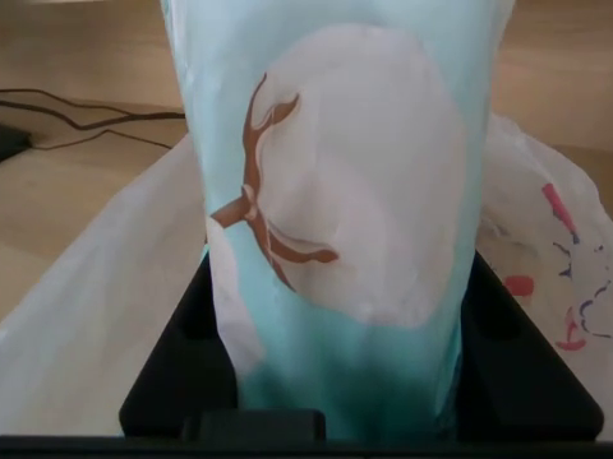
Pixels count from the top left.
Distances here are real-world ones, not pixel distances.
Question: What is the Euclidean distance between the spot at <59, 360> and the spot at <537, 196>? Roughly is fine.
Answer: It comes to 23 cm.

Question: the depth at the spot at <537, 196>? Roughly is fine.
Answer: 22 cm or so.

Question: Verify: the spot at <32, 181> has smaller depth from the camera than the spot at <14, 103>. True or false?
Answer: true

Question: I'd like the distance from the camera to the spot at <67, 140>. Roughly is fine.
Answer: Somewhere near 54 cm.

